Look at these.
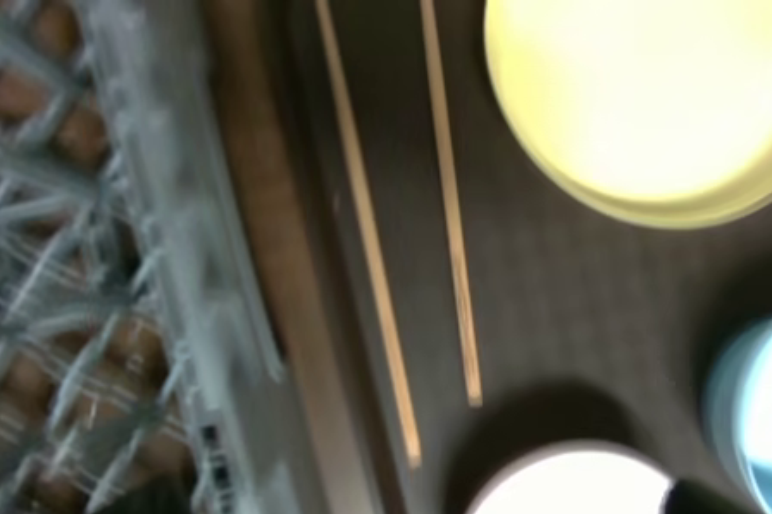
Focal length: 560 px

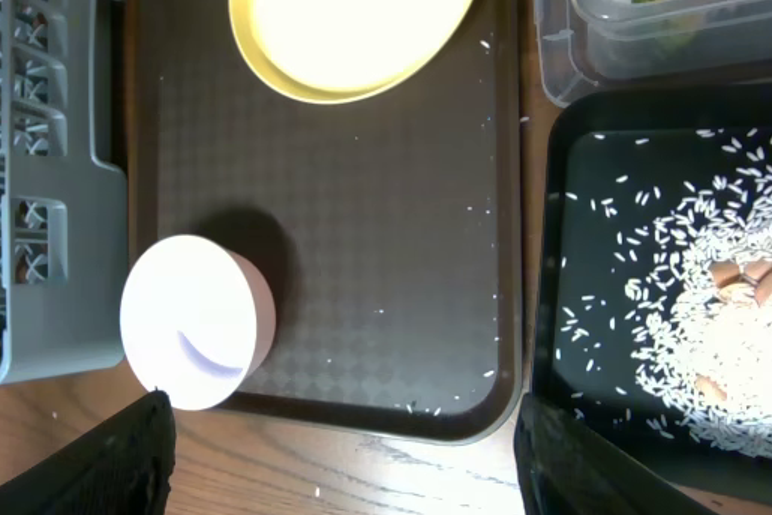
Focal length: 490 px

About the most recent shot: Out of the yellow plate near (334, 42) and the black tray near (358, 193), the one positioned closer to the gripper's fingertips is the black tray.
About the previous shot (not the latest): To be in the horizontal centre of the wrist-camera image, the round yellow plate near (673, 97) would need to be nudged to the left.
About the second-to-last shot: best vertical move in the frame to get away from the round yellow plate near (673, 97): down
